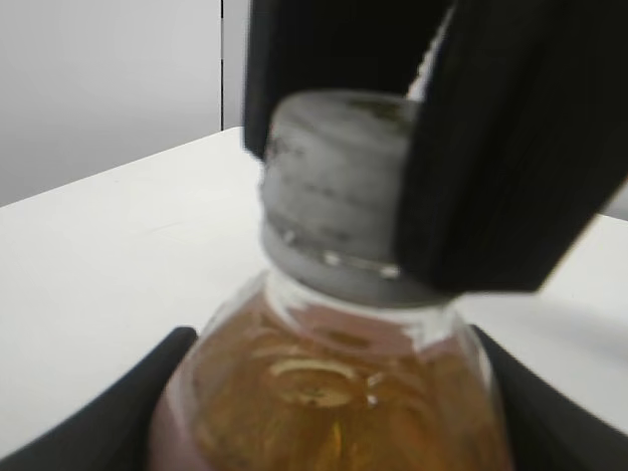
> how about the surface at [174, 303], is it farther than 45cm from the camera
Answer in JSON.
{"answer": false}
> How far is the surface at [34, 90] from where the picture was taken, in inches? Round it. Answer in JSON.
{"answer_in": 19}
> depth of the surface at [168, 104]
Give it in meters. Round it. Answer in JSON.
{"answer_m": 0.64}
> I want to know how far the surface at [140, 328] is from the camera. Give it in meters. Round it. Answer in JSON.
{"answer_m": 0.29}
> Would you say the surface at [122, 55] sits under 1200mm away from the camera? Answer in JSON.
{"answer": true}
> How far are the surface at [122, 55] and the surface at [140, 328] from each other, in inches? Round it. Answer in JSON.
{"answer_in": 15}
